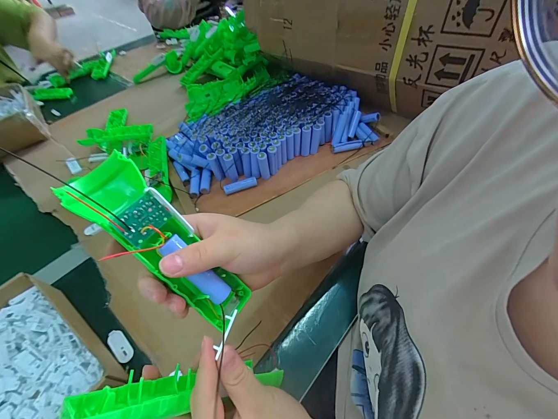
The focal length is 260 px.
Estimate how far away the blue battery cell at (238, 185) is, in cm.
51.4
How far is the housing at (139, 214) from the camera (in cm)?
21.0
